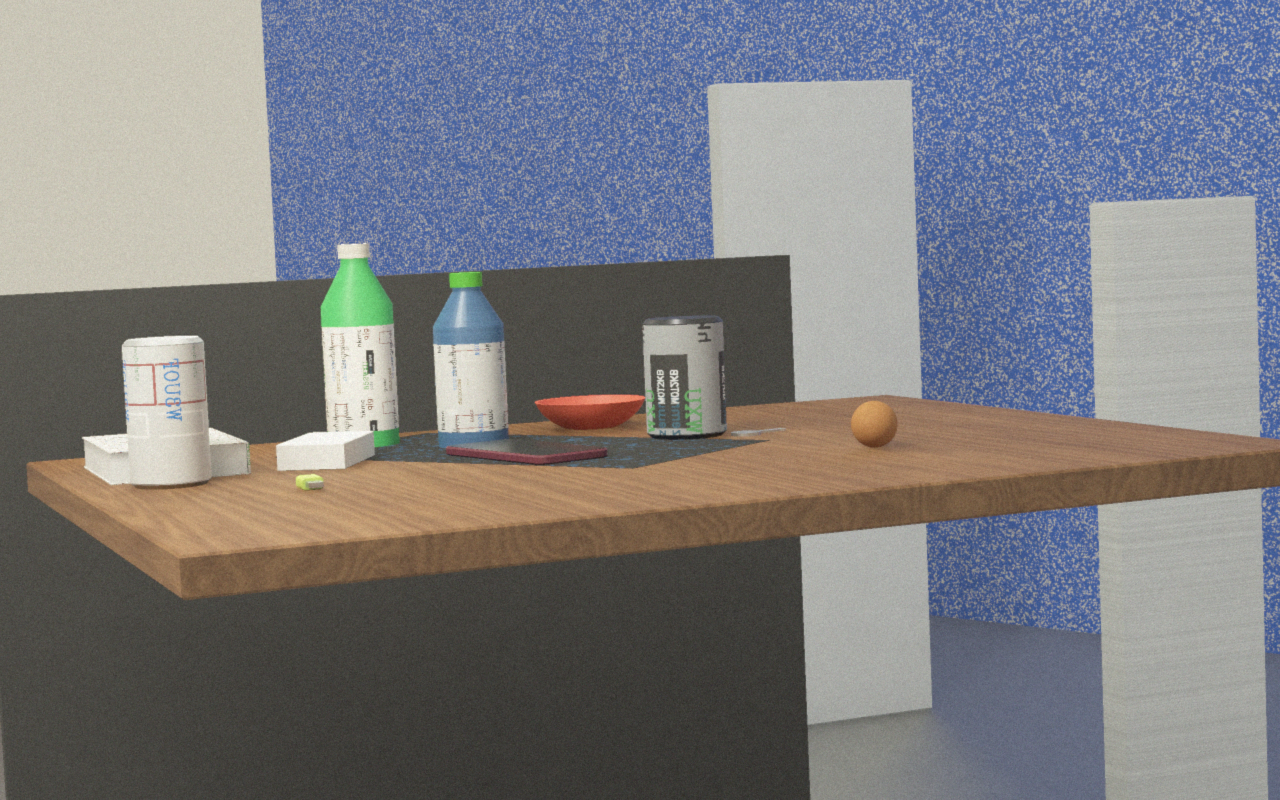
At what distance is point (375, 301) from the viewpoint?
213.2cm

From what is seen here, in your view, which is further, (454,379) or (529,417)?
(529,417)

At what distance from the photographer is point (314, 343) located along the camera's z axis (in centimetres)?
249.1

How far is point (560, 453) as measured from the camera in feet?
6.313

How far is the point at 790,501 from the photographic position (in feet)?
5.360

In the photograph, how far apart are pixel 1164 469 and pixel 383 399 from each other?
29.64 inches

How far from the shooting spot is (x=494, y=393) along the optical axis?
2.089 meters

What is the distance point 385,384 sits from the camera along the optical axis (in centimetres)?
214.0

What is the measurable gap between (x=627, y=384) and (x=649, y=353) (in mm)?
550

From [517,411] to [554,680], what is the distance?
0.315m

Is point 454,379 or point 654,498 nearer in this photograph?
point 654,498

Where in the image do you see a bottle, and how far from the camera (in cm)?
(359, 351), 212.6 cm

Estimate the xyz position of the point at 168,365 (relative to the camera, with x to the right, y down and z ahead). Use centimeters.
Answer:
(-38.2, -2.8, 184.6)

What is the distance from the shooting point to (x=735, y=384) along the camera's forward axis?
2.689 meters

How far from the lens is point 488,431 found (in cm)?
208.7

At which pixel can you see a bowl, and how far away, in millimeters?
(590, 410), 2194 millimeters

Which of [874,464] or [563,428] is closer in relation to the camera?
[874,464]

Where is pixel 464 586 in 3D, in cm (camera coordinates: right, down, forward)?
(-19.8, 21.1, 257.4)

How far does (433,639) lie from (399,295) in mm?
389
